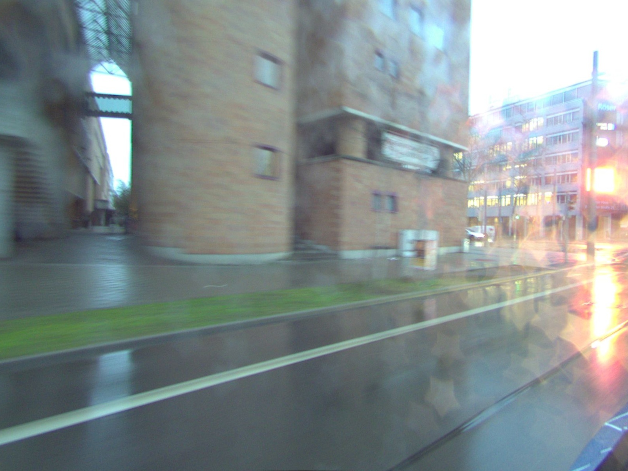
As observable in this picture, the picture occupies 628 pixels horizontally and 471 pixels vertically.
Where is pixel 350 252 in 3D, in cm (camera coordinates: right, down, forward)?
(164, 76, 1771)

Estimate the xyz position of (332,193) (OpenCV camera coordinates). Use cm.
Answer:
(83, -184, 1783)

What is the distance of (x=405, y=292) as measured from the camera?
30.9ft

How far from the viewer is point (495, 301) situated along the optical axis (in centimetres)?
881

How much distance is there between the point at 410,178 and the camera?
20866mm

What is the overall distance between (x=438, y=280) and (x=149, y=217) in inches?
405

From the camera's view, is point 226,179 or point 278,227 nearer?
point 226,179

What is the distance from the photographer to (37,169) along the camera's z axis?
13.2 metres

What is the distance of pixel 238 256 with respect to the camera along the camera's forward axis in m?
13.8

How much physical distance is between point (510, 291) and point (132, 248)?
1337 cm

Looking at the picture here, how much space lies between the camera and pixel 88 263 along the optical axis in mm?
11603

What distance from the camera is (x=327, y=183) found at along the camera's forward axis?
1800 cm

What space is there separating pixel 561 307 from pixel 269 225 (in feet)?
31.1

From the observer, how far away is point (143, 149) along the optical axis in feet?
48.3

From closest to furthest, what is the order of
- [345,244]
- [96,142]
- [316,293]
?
[316,293] → [345,244] → [96,142]

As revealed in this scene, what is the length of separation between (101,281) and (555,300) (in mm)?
10449

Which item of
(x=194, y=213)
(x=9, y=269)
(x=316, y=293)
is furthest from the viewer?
(x=194, y=213)

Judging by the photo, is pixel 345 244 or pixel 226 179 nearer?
pixel 226 179

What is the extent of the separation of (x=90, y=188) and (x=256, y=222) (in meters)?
58.4

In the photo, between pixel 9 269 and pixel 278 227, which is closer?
pixel 9 269

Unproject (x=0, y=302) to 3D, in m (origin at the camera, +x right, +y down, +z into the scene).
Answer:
(-5.52, 1.13, 6.76)

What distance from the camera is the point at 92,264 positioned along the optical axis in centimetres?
1141

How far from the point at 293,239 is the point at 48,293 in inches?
505
